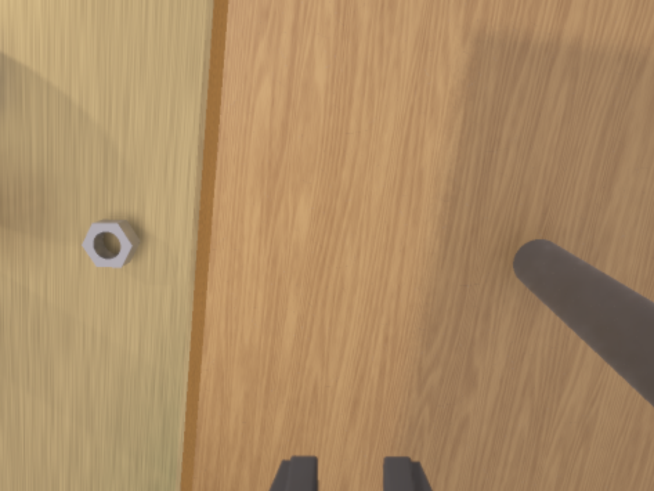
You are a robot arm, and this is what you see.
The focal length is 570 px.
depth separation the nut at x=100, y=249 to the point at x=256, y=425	885 millimeters
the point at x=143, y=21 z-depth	234 millimeters
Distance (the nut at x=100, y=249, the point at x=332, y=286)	829 millimeters
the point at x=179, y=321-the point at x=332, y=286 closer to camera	The point at x=179, y=321
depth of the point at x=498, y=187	1015 millimeters
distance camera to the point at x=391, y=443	1128 millimeters
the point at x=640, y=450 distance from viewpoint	1105 millimeters
